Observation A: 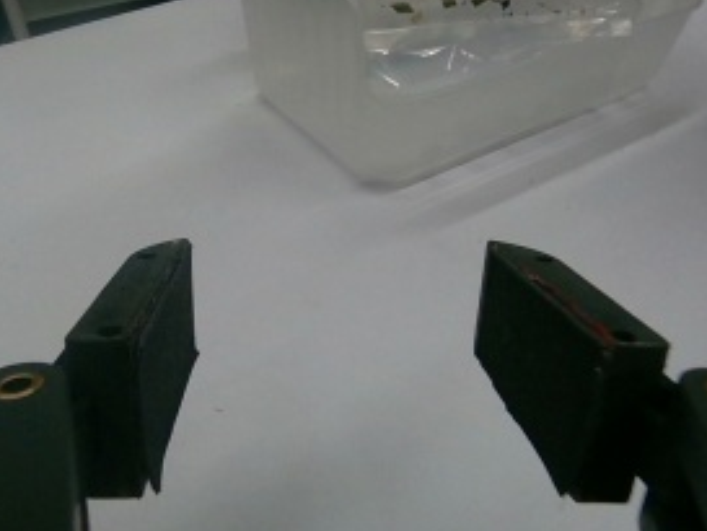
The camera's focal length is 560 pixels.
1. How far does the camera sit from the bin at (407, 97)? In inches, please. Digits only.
9.2
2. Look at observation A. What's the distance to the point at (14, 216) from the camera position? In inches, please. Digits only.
9.6
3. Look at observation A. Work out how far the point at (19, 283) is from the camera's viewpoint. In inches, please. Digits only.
8.5
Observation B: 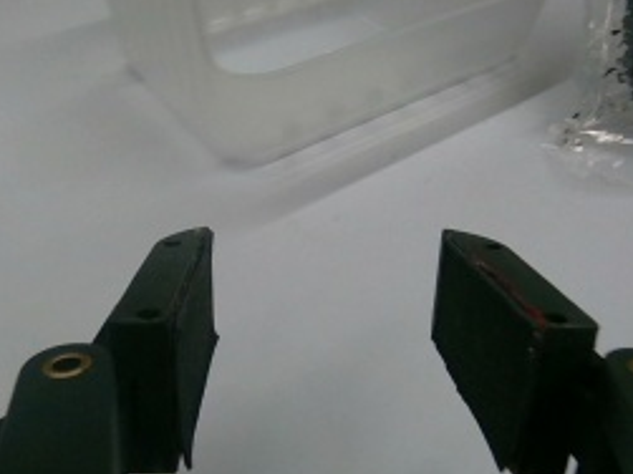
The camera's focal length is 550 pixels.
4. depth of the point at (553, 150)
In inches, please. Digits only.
11.3
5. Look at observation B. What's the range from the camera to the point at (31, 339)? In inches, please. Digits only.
7.3
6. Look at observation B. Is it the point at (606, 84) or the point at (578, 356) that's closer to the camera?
point at (578, 356)
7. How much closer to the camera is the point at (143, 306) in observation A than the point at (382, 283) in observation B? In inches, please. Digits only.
5.6
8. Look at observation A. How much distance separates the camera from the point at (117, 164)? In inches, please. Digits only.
10.9
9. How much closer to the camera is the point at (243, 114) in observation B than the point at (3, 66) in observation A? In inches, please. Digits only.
4.4
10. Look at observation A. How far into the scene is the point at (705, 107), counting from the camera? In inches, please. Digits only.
13.7
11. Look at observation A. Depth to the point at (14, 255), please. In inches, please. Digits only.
8.9
